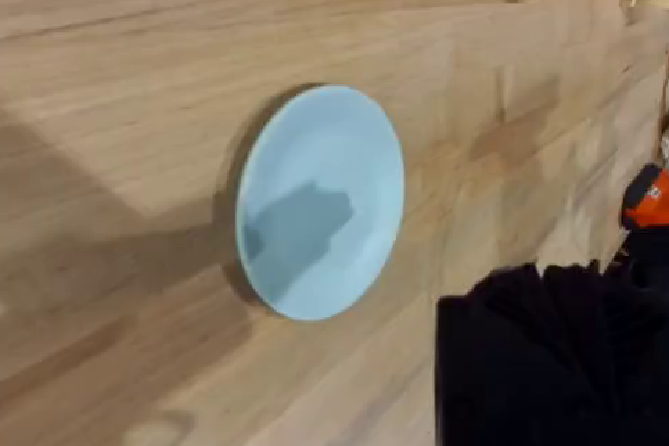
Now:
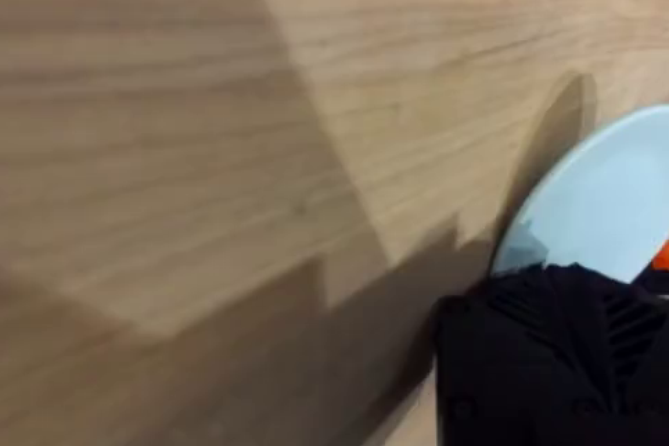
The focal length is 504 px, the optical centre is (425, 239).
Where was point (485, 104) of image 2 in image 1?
[88, 75]
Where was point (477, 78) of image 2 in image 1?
[51, 54]
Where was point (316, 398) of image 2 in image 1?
out of view
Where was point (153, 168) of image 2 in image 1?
out of view
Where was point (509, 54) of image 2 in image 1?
[102, 30]
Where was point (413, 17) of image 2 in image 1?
out of view
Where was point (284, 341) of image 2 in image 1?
out of view
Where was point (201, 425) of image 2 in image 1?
out of view
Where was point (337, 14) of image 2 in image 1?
out of view
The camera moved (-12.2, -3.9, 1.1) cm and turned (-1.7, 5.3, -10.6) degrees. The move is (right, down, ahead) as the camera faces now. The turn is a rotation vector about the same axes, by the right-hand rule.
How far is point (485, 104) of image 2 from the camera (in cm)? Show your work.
Match in image 1: (88, 75)
Lens distortion: small
Without the rotation = (88, 75) rotated by (1.7, -5.3, 10.6) degrees = (53, -22)
Disparity in x = 53 - 485 = -432 px
Pixels from centre = 53 - 425 = -372 px
Depth = (focal length * move right - pixels from centre * move ahead) / disparity = (504 * (-12.2) - (-372) * 1.1) / (-432) = (-6148.8 - (-409.2)) / (-432) = -5739.6 / (-432) = 13.3 cm
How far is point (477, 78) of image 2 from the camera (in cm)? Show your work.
Match in image 1: (51, 54)
Lens distortion: small
Without the rotation = (51, 54) rotated by (1.7, -5.3, 10.6) degrees = (14, -54)
Disparity in x = 14 - 477 = -463 px
Pixels from centre = 14 - 425 = -411 px
Depth = (focal length * move right - pixels from centre * move ahead) / disparity = (504 * (-12.2) - (-411) * 1.1) / (-463) = (-6148.8 - (-452.1)) / (-463) = -5696.7 / (-463) = 12.3 cm
